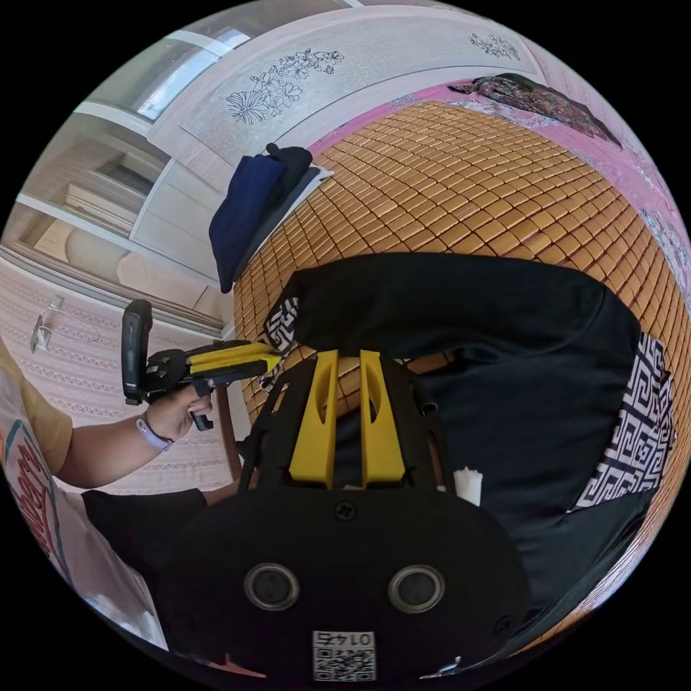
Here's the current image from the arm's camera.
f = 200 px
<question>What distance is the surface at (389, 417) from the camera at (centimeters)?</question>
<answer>The camera is 7.6 cm from the surface at (389, 417).</answer>
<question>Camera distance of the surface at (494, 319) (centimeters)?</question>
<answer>About 17.4 cm from the camera.</answer>
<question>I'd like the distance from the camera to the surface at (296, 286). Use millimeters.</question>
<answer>Maybe 324 mm.</answer>
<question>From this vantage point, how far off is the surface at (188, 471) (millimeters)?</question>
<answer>The surface at (188, 471) sits about 882 mm away.</answer>
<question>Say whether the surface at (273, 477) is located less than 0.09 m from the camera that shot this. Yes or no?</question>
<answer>Yes</answer>
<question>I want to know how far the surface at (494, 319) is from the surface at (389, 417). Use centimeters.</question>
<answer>Just about 17.6 cm.</answer>
